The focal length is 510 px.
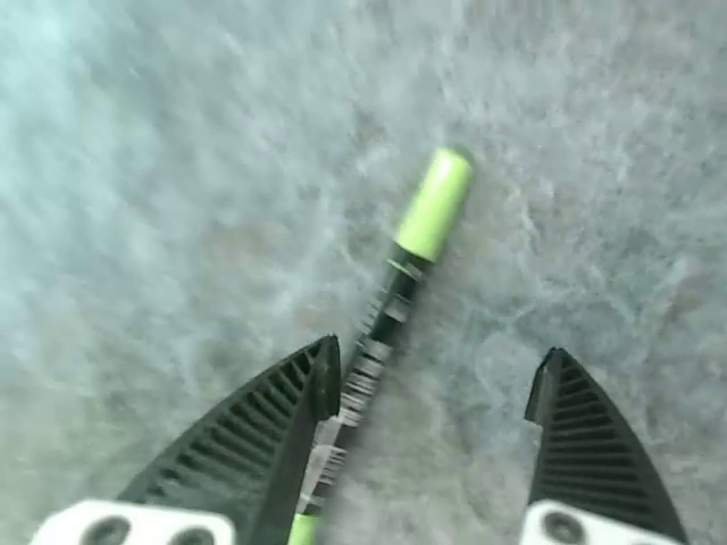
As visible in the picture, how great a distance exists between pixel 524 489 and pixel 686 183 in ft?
0.28

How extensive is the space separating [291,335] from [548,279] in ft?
0.23

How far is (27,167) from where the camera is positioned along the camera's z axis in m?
0.15

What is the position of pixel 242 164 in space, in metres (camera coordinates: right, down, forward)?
(-0.037, -0.030, 0.141)

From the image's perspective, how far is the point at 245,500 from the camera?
0.08 meters

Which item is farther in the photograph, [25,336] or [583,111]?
[25,336]

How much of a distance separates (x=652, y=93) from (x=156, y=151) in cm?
13.0

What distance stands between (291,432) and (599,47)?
113mm

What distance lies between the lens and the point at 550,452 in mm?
93

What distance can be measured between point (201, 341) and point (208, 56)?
0.08 metres

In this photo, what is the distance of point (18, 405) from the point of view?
158mm

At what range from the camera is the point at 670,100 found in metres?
0.12

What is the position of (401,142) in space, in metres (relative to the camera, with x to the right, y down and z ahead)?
(0.007, -0.034, 0.133)

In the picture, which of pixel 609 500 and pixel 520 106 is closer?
pixel 609 500

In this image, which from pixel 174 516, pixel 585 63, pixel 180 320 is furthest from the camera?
pixel 180 320

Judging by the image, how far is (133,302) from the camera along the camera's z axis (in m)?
0.15

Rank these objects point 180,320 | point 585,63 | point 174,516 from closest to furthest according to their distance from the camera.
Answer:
point 174,516 → point 585,63 → point 180,320

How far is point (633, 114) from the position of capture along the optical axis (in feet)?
0.40

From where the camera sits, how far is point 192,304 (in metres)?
0.15

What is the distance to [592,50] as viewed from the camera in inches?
4.89

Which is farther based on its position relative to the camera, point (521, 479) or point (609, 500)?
point (521, 479)

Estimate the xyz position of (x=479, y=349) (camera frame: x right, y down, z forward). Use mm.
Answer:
(27, 20, 132)

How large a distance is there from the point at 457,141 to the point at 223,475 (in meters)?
0.09
